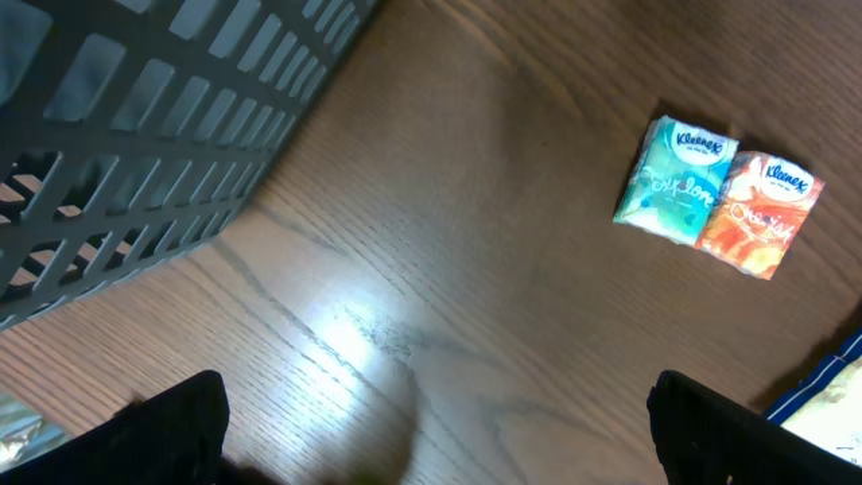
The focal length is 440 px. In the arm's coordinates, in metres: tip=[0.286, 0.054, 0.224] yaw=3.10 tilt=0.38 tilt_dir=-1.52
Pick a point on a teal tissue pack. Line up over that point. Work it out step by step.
Teal tissue pack: pixel (687, 154)
Going straight down, the gripper lands at: (444, 264)
Offset right in the picture: about 0.158 m
Offset up in the picture: about 0.079 m
Picture right, in the arm's axes = (cos(yaw), sin(yaw)) = (cos(3.10), sin(3.10)) = (-0.999, 0.042)
Picture up, in the arm's axes = (-sin(yaw), cos(yaw)) = (-0.042, -0.999)
Move = offset right * picture right + offset up * picture up = 0.158 * (-0.999, 0.042) + 0.079 * (-0.042, -0.999) = (-0.161, -0.072) m
New position = tip + move = (0.286, 0.054) + (-0.161, -0.072) = (0.125, -0.018) m
Length of the move = sqrt((-0.161)^2 + (-0.072)^2) = 0.176 m
Lined up to begin with (within 0.02 m)? 0.176 >= 0.02, so no
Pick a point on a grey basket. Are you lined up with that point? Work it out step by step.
Grey basket: pixel (159, 89)
Going straight down, the gripper lands at: (444, 264)
Offset right in the picture: about -0.099 m
Offset up in the picture: about 0.083 m
Picture right, in the arm's axes = (cos(yaw), sin(yaw)) = (cos(3.10), sin(3.10)) = (-0.999, 0.042)
Picture up, in the arm's axes = (-sin(yaw), cos(yaw)) = (-0.042, -0.999)
Move = offset right * picture right + offset up * picture up = -0.099 * (-0.999, 0.042) + 0.083 * (-0.042, -0.999) = (0.095, -0.087) m
New position = tip + move = (0.286, 0.054) + (0.095, -0.087) = (0.381, -0.033) m
Length of the move = sqrt(0.095^2 + (-0.087)^2) = 0.129 m
Lined up (within 0.02 m)? 0.129 >= 0.02, so no
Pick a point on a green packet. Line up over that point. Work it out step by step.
Green packet: pixel (31, 435)
Going straight down, the gripper lands at: (444, 264)
Offset right in the picture: about -0.344 m
Offset up in the picture: about -0.149 m
Picture right, in the arm's axes = (cos(yaw), sin(yaw)) = (cos(3.10), sin(3.10)) = (-0.999, 0.042)
Picture up, in the arm's axes = (-sin(yaw), cos(yaw)) = (-0.042, -0.999)
Move = offset right * picture right + offset up * picture up = -0.344 * (-0.999, 0.042) + (-0.149) * (-0.042, -0.999) = (0.350, 0.134) m
New position = tip + move = (0.286, 0.054) + (0.350, 0.134) = (0.636, 0.188) m
Length of the move = sqrt(0.350^2 + 0.134^2) = 0.375 m
Lined up to begin with (within 0.02 m)? 0.375 >= 0.02, so no
